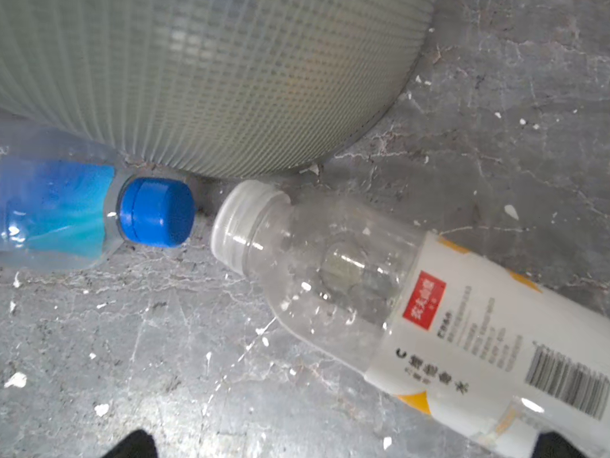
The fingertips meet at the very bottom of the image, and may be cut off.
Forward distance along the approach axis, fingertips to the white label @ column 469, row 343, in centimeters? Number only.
4.4
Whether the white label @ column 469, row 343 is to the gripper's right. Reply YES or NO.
YES.
